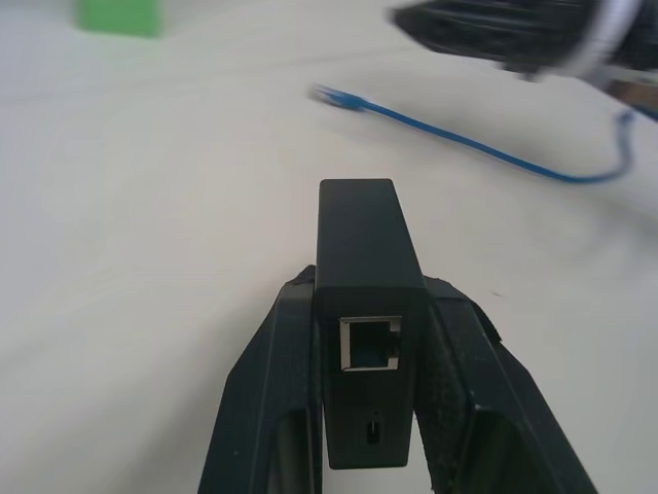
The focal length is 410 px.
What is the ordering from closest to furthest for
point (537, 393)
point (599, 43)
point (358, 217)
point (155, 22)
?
point (537, 393) → point (358, 217) → point (599, 43) → point (155, 22)

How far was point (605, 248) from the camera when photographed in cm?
27.5

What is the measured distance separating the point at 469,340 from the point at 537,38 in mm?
202

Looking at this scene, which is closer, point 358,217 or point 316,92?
point 358,217

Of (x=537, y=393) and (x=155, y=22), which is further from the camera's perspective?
(x=155, y=22)

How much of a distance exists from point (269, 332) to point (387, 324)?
21 millimetres

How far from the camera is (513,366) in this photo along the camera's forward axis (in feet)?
0.211

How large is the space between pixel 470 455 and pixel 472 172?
0.255 metres

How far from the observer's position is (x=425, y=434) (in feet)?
0.245

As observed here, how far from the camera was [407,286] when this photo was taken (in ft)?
0.232

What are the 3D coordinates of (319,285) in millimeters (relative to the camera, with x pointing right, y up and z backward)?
(-2, -7, -72)

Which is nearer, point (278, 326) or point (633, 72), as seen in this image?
point (278, 326)

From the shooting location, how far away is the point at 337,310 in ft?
0.235

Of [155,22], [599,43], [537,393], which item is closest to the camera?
[537,393]

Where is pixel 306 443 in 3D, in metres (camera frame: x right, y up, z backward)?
(-0.003, -0.030, -0.061)

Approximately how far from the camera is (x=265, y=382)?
61 millimetres

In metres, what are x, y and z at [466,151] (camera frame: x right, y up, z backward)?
(0.102, 0.072, -0.302)

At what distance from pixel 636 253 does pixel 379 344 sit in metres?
0.293

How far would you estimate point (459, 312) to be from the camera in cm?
7.1

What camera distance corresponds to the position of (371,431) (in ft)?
0.270

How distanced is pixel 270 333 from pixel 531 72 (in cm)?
22.6

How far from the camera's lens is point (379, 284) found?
71 mm
